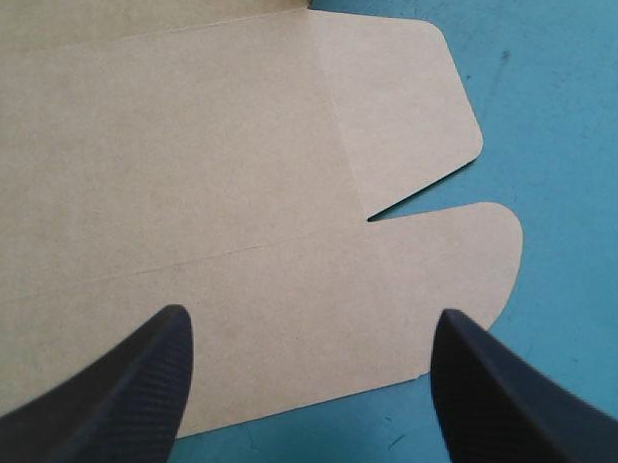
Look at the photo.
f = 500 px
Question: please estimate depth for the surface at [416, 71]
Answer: 37.6 cm

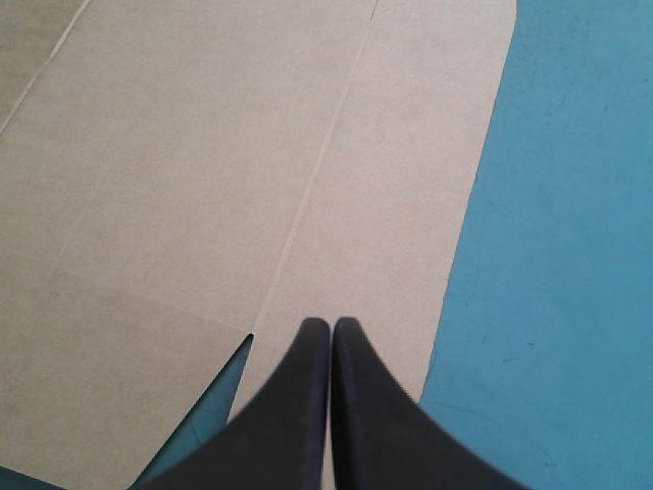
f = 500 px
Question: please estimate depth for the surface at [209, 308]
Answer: 28.7 cm

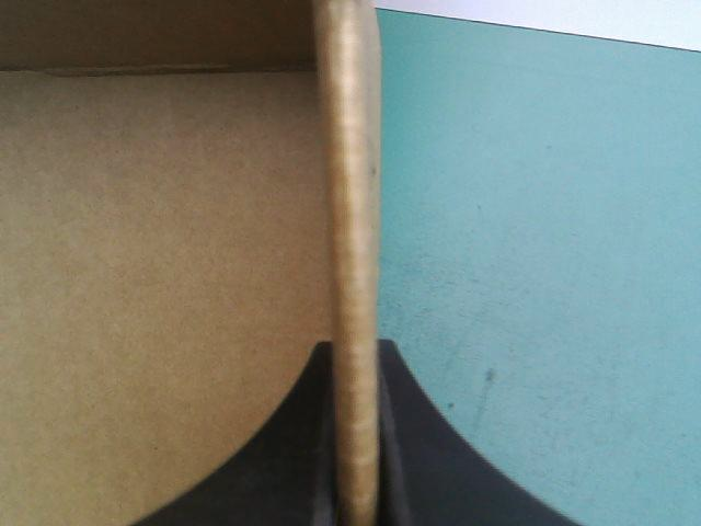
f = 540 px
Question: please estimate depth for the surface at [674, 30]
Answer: 52.9 cm

